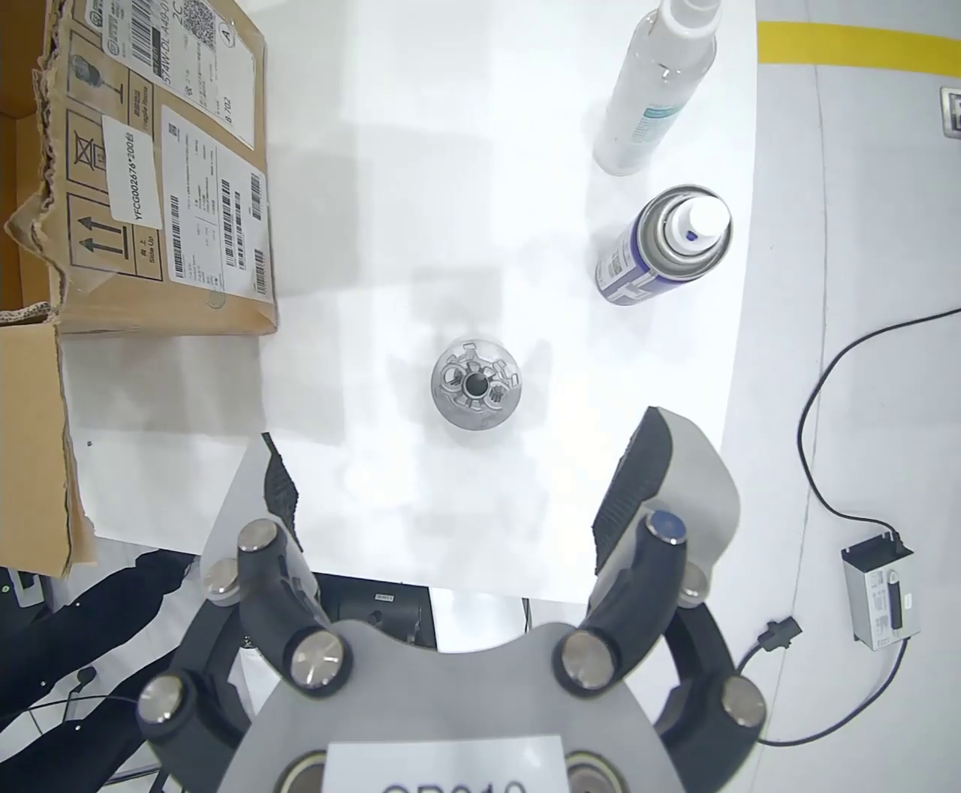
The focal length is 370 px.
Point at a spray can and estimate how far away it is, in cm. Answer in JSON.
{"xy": [664, 244], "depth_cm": 16.3}
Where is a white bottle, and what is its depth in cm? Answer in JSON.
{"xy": [653, 91], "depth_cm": 16.0}
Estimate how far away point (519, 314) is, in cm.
27.1
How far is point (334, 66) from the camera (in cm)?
26.5
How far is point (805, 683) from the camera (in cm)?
80.4
